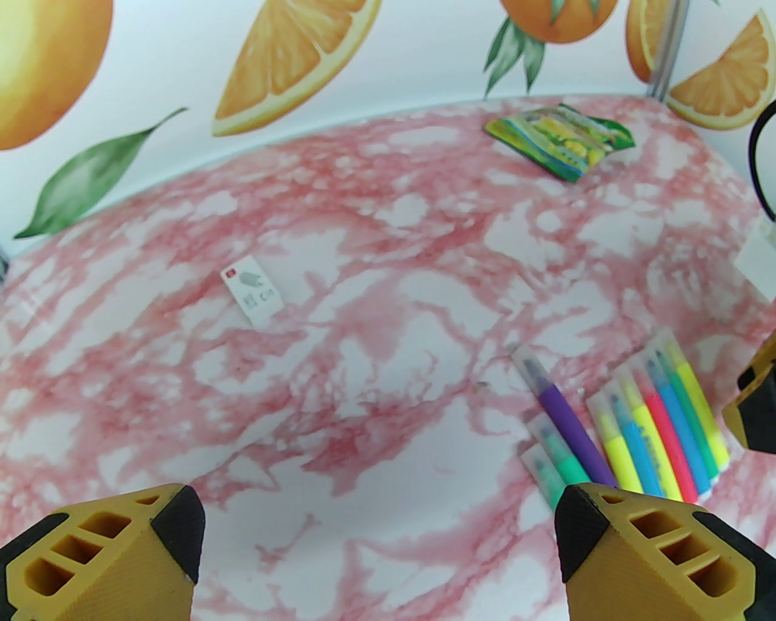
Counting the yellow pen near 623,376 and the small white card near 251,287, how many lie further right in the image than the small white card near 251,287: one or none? one
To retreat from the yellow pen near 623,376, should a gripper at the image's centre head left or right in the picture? left
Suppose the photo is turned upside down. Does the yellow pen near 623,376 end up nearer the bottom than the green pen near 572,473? yes
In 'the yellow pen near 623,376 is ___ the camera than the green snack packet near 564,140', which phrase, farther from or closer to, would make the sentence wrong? farther from
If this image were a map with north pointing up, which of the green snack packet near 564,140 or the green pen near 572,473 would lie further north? the green snack packet
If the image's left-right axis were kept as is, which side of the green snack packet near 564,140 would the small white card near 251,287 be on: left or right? left
